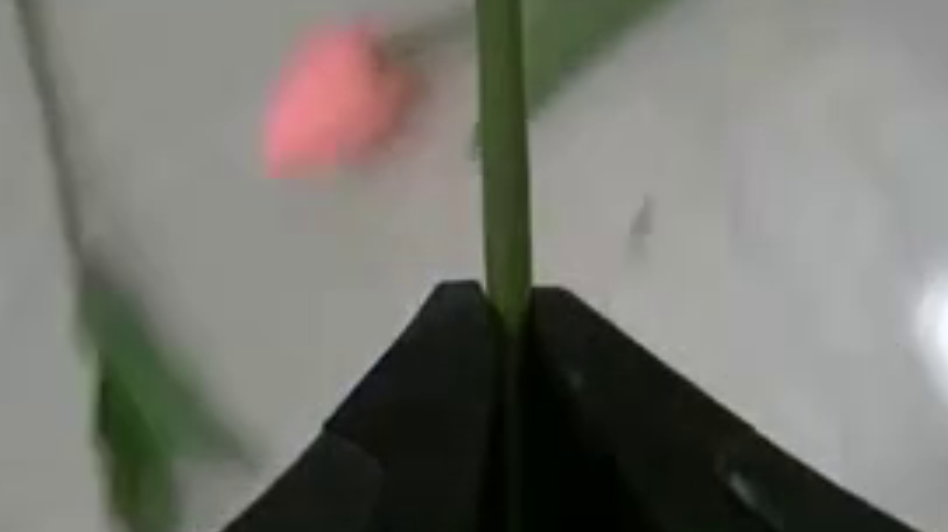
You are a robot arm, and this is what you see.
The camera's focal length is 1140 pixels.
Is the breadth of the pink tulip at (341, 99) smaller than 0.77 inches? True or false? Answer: False
